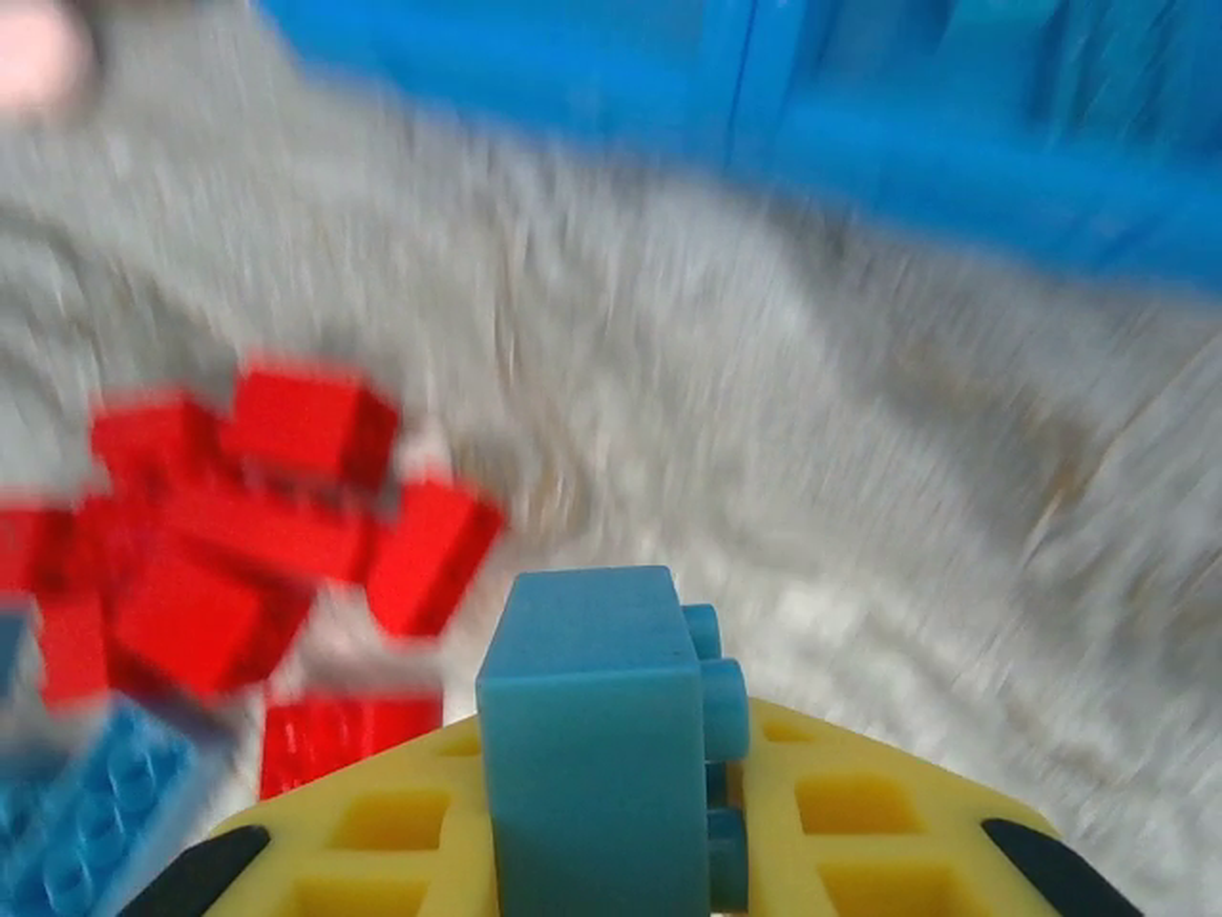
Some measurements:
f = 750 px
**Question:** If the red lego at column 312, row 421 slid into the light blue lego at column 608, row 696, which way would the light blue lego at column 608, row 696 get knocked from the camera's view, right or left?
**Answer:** Right.

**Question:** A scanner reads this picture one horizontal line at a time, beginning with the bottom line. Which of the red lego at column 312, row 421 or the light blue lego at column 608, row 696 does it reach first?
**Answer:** The light blue lego.

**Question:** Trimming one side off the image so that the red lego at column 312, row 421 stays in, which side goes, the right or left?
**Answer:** Right.

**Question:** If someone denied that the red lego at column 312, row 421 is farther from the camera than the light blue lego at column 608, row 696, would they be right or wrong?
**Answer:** Wrong.

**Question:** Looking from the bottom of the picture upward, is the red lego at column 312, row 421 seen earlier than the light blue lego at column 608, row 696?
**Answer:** No.

